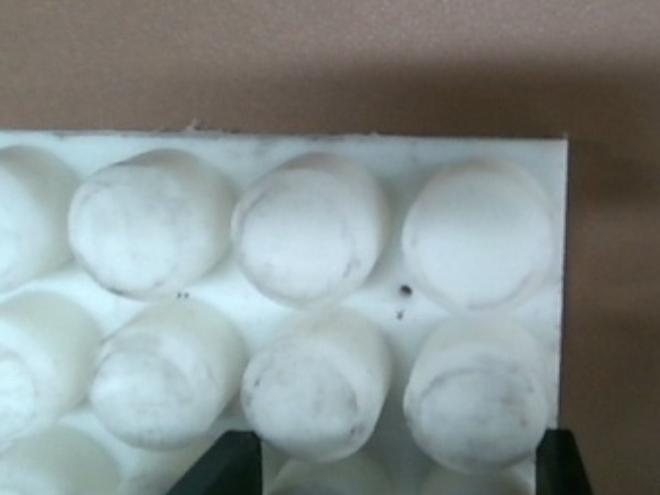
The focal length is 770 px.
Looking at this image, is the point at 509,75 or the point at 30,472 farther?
the point at 30,472

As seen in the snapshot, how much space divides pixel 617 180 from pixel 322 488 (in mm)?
83

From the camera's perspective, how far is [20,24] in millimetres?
162

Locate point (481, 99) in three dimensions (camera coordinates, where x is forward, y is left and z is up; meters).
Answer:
(0.144, -0.029, 0.029)

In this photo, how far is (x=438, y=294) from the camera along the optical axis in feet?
0.45

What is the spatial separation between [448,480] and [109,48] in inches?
4.32

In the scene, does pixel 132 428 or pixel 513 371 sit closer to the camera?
pixel 513 371

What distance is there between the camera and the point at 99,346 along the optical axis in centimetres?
17.0

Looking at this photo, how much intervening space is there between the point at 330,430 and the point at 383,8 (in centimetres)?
8.1

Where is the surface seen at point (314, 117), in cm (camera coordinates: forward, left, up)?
(15.3, 0.3, 2.6)

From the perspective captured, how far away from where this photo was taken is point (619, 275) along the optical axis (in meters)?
0.15

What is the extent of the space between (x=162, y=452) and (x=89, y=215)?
5.0 cm

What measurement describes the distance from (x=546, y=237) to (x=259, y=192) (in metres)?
0.05

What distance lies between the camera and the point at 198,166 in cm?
15.2

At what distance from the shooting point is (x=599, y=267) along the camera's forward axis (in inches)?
5.85

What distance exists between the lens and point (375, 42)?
0.15m

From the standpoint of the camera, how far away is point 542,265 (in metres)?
0.13

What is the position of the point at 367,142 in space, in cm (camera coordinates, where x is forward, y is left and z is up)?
(14.7, -0.7, 2.0)

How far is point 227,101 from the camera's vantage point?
157 mm

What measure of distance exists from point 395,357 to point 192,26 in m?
0.08
